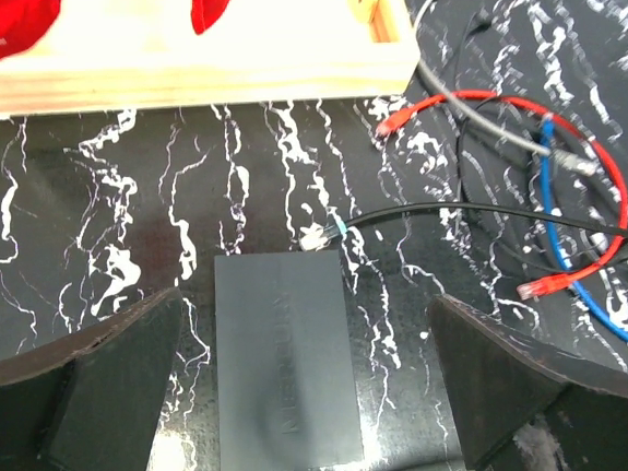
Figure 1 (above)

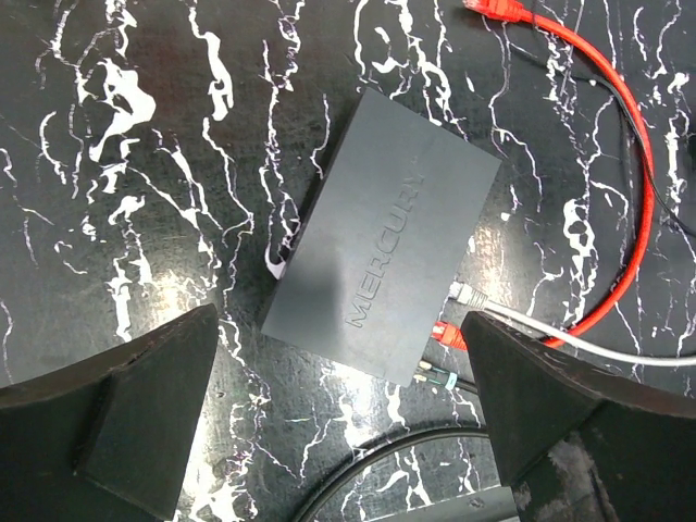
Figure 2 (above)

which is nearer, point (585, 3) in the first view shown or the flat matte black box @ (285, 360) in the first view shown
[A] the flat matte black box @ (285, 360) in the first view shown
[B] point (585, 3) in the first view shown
A

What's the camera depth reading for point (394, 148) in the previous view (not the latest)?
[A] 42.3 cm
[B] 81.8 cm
A

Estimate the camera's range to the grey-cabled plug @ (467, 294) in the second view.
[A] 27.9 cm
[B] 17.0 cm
A

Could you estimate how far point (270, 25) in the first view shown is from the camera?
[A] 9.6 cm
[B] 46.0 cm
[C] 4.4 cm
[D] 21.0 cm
B

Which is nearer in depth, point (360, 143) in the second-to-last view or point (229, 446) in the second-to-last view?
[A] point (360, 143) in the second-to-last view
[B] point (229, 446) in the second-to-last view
B

